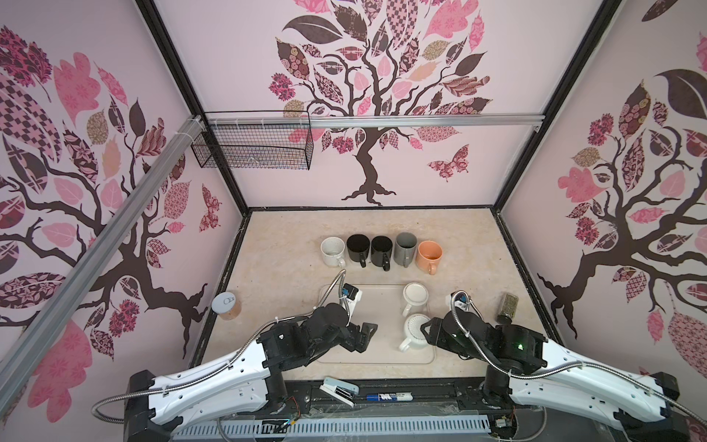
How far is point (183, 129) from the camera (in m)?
0.835
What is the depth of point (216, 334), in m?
0.878
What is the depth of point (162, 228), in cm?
76.3
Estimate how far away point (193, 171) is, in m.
0.849
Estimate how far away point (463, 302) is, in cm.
67.2
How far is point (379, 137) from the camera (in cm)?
102.5
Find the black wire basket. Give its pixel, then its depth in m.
(251, 140), 0.974 m
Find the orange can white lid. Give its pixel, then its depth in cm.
(225, 305), 87.8 cm
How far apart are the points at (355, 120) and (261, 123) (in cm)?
32.9
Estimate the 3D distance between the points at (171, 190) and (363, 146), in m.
0.666
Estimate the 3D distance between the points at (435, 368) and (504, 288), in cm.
40.6
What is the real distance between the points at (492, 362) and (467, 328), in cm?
7.7
